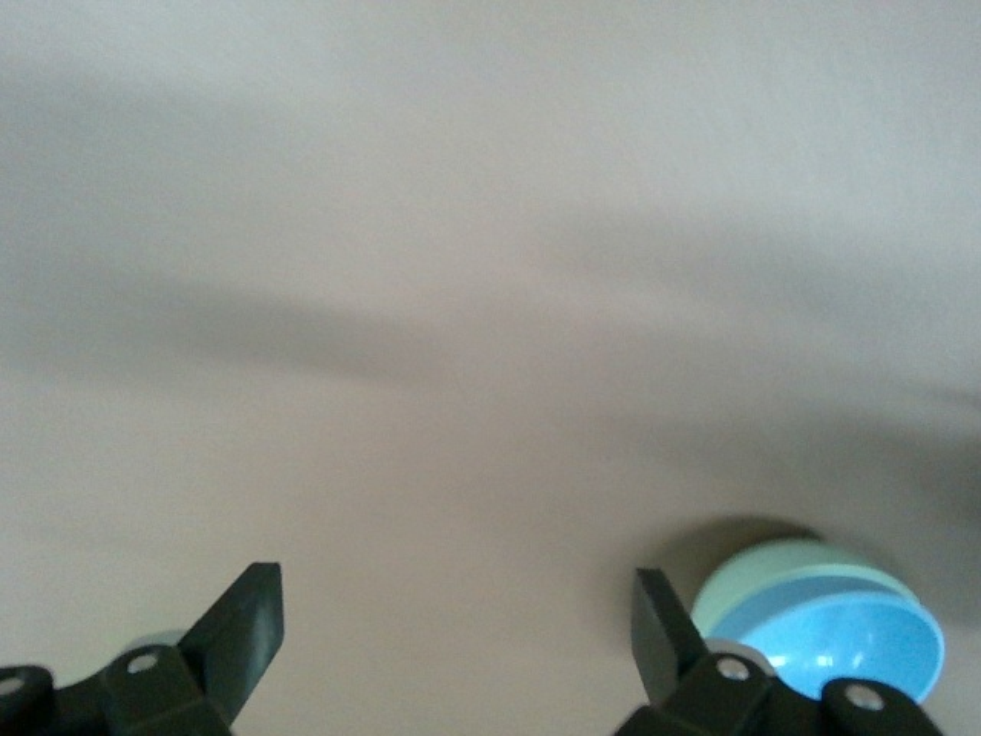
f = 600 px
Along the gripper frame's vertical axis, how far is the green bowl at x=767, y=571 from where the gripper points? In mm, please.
Down by 60 millimeters
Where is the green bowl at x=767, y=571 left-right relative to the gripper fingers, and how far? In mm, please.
Right by 160 millimeters
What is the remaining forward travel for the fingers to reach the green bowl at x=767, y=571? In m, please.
0.157 meters
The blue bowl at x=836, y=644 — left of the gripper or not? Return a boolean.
False
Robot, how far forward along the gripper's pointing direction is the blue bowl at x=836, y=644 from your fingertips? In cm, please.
19.2 centimeters
